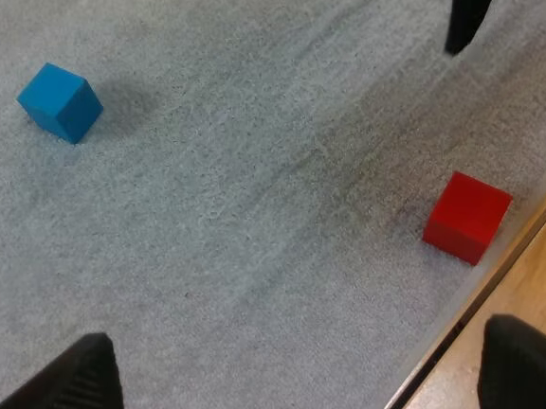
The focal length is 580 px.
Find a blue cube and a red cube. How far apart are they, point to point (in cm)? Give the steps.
Blue cube: pixel (61, 100), depth ≈ 44.0 cm
Red cube: pixel (466, 216), depth ≈ 36.7 cm
Gap in the image plane ≈ 29.5 cm
Depth gap = 44.0 - 36.7 = 7.3 cm
Straight-line distance = sqrt(gap in the image plane^2 + depth gap^2) = sqrt(29.5^2 + 7.3^2) = 30.4 cm
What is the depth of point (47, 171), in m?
0.459
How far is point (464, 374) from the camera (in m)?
0.362
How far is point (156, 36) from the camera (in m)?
0.514
